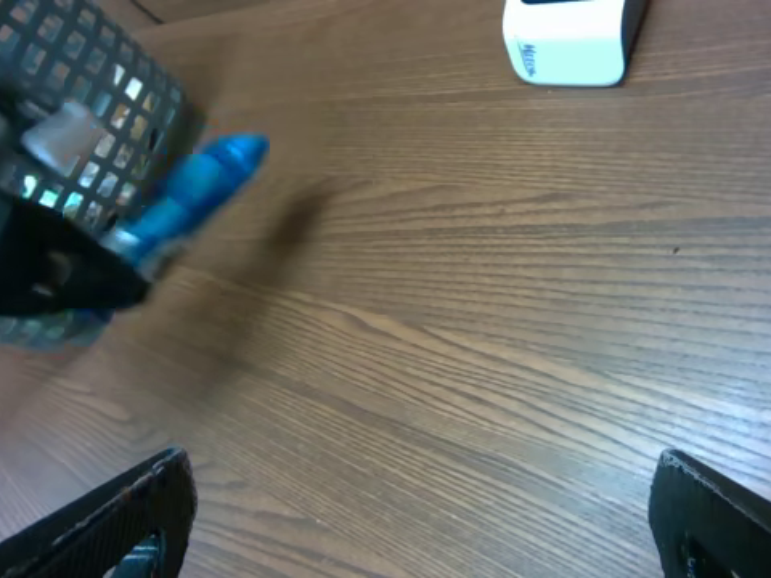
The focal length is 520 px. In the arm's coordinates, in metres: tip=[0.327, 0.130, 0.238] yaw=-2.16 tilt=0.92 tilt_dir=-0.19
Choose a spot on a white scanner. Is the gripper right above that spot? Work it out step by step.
White scanner: pixel (569, 37)
Going straight down, the gripper lands at: (617, 494)
Offset right in the image ≈ 0.014 m (measured parallel to the ground, though from here the point appears left of the landing spot)
Offset up in the image ≈ 0.297 m
Image right, in the arm's axes = (cos(yaw), sin(yaw)) = (cos(-2.16), sin(-2.16)) = (-0.556, -0.831)
Image up, in the arm's axes = (-sin(yaw), cos(yaw)) = (0.831, -0.556)
Move = offset right × image right + offset up × image up = 0.014 × (-0.556, -0.831) + 0.297 × (0.831, -0.556) = (0.239, -0.177) m
New position = tip + move = (0.327, 0.130) + (0.239, -0.177) = (0.566, -0.047) m
Length of the move = √(0.239² + (-0.177)²) = 0.297 m
Lined up (within 0.02 m)? 0.297 ≥ 0.02, so no
